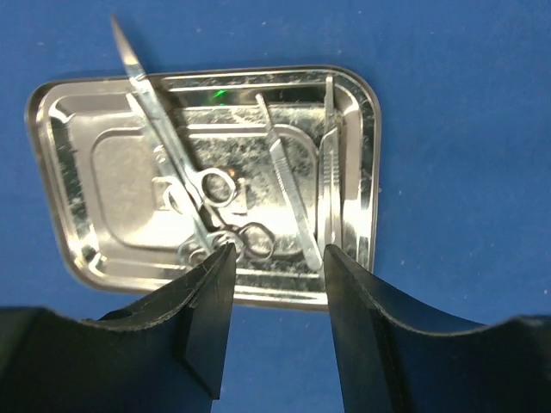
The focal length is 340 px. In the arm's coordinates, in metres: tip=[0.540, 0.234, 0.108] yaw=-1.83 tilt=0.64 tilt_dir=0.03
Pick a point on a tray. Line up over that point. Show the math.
Tray: pixel (119, 234)
Going straight down, the gripper lands at: (306, 205)
Offset right in the picture: about -0.151 m
Offset up in the picture: about -0.032 m
Picture right, in the arm's axes = (cos(yaw), sin(yaw)) = (cos(-1.83), sin(-1.83)) = (-0.256, -0.967)
Picture up, in the arm's axes = (-sin(yaw), cos(yaw)) = (0.967, -0.256)
Move = offset right * picture right + offset up * picture up = -0.151 * (-0.256, -0.967) + (-0.032) * (0.967, -0.256) = (0.008, 0.154) m
New position = tip + move = (0.540, 0.234) + (0.008, 0.154) = (0.548, 0.388) m
Length of the move = sqrt(0.008^2 + 0.154^2) = 0.154 m
Lined up before moving (within 0.02 m)? 0.154 >= 0.02, so no
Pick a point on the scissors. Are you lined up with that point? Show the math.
Scissors: pixel (194, 178)
Going straight down, the gripper lands at: (306, 205)
Offset right in the picture: about -0.078 m
Offset up in the picture: about 0.017 m
Picture right, in the arm's axes = (cos(yaw), sin(yaw)) = (cos(-1.83), sin(-1.83)) = (-0.256, -0.967)
Picture up, in the arm's axes = (-sin(yaw), cos(yaw)) = (0.967, -0.256)
Move = offset right * picture right + offset up * picture up = -0.078 * (-0.256, -0.967) + 0.017 * (0.967, -0.256) = (0.036, 0.071) m
New position = tip + move = (0.540, 0.234) + (0.036, 0.071) = (0.576, 0.305) m
Length of the move = sqrt(0.036^2 + 0.071^2) = 0.080 m
Lined up (within 0.02 m)? 0.080 >= 0.02, so no
